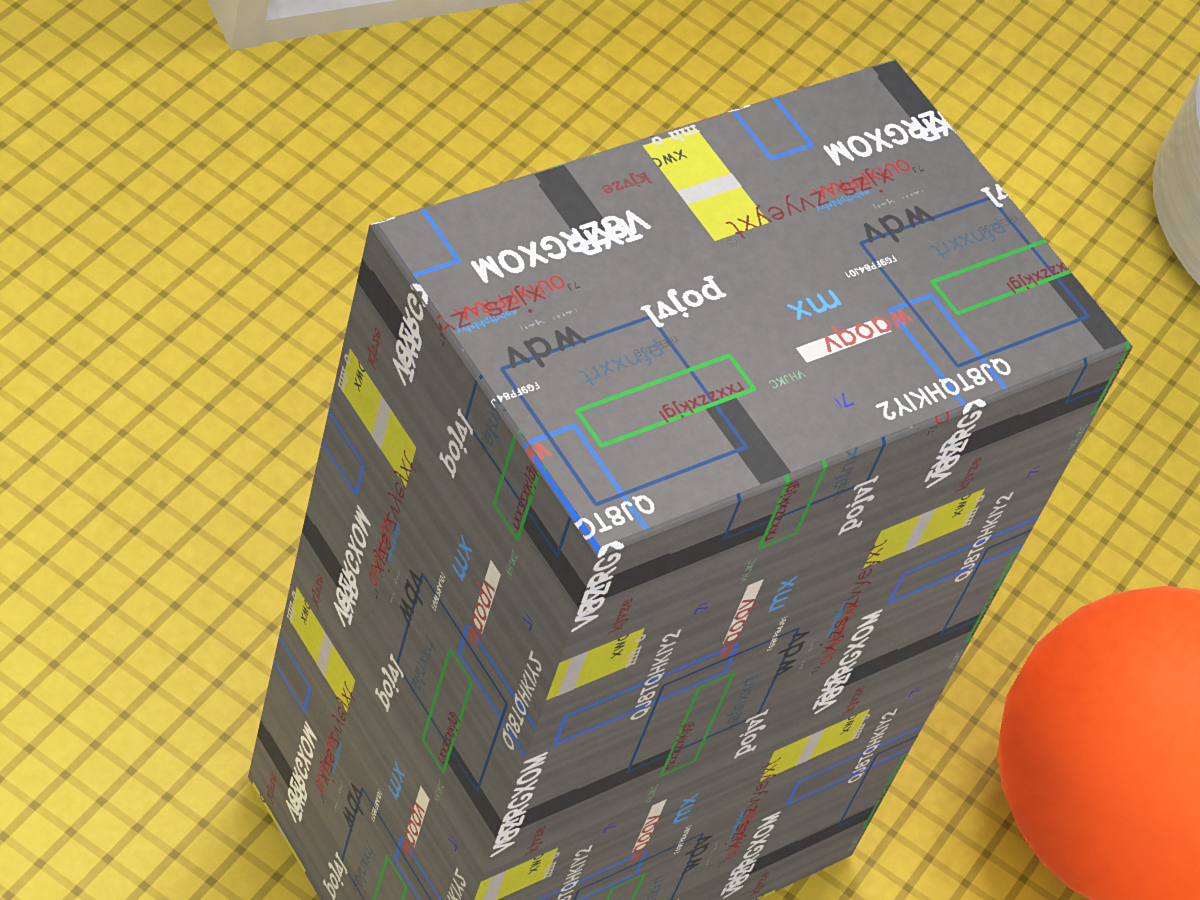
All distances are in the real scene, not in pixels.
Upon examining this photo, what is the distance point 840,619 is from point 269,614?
14.2 centimetres

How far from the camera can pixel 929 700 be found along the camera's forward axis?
498mm

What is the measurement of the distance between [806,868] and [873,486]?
139mm

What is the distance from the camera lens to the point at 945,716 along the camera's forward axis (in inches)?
22.32

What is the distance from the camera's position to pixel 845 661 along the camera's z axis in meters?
0.461

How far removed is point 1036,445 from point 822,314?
4.3cm

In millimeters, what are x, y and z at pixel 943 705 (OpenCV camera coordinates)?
(67, 50, 568)

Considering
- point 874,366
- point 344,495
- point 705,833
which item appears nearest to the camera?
point 874,366

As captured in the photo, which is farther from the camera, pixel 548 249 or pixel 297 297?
pixel 297 297

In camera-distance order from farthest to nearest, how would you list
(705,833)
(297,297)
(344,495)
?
(297,297)
(705,833)
(344,495)

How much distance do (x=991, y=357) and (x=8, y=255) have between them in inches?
9.69

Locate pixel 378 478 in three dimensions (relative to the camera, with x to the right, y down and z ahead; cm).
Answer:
(-3.3, 0.4, 43.4)

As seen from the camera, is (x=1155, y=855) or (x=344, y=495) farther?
(x=1155, y=855)

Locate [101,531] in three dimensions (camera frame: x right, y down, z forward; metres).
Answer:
(-0.095, 0.015, 0.552)

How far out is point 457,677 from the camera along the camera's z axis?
0.432 meters

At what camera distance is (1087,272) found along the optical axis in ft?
2.130

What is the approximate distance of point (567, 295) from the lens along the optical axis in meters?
0.408

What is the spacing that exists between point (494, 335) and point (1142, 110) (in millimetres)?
325

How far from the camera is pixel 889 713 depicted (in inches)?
19.37

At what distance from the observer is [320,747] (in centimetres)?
49.0

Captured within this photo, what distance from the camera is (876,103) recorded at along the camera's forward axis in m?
0.444

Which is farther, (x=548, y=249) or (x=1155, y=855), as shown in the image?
(x=1155, y=855)

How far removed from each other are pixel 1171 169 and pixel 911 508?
25.1 centimetres
